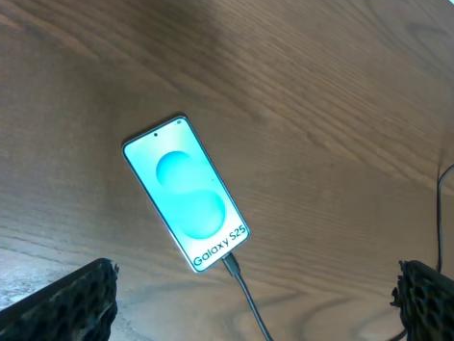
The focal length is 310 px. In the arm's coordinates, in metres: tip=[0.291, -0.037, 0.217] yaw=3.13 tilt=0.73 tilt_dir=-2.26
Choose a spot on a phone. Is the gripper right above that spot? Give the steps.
Phone: pixel (164, 154)
Spot straight below the gripper: (136, 222)
Offset right in the image ≈ 0.022 m
Offset up in the image ≈ 0.064 m
Image right, in the arm's axes = (cos(yaw), sin(yaw)) = (cos(3.13), sin(3.13)) = (-1.000, 0.012)
Image up, in the arm's axes = (-sin(yaw), cos(yaw)) = (-0.012, -1.000)
Move = offset right × image right + offset up × image up = 0.022 × (-1.000, 0.012) + 0.064 × (-0.012, -1.000) = (-0.023, -0.064) m
New position = tip + move = (0.291, -0.037) + (-0.023, -0.064) = (0.268, -0.101) m
Distance to move = √((-0.023)² + (-0.064)²) = 0.068 m
Lined up (within 0.02 m)? 0.068 ≥ 0.02, so no
